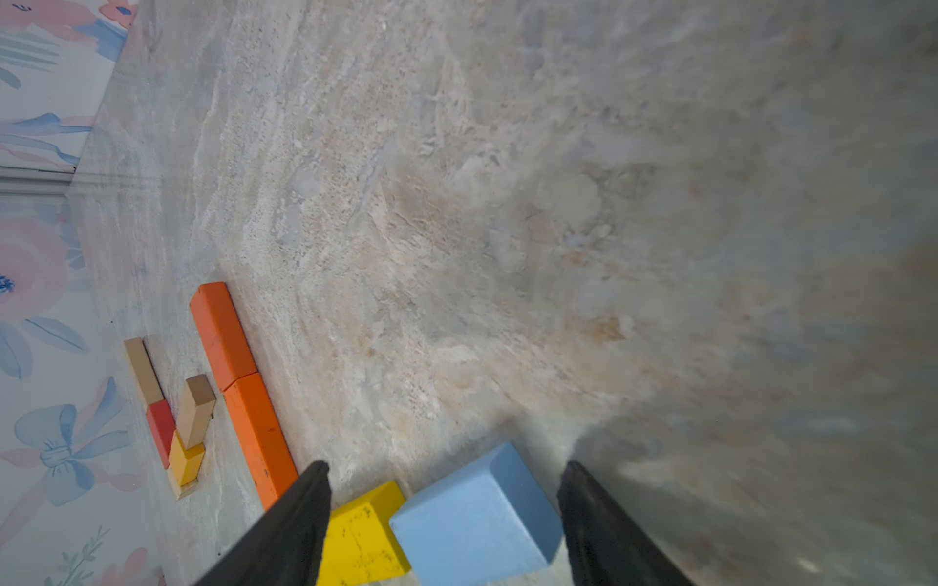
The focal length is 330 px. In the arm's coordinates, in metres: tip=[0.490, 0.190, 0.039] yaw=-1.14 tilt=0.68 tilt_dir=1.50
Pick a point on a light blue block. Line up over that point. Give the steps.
Light blue block: at (477, 518)
Spot straight below the gripper: (472, 457)
Offset right in the picture ≈ 0.005 m
Offset up in the picture ≈ -0.015 m
Picture right, in the arm's axes = (cos(yaw), sin(yaw)) = (cos(-1.14), sin(-1.14)) = (0.418, -0.909)
Picture up, in the arm's axes = (-sin(yaw), cos(yaw)) = (0.909, 0.418)
Move = offset right × picture right + offset up × picture up = 0.005 × (0.418, -0.909) + (-0.015) × (0.909, 0.418) = (-0.012, -0.011) m
Target = tip + move = (0.490, 0.190) + (-0.012, -0.011) = (0.478, 0.179) m
Distance to move = √((-0.012)² + (-0.011)²) = 0.016 m
Lined up before moving (within 0.02 m)? 0.016 < 0.02, so yes
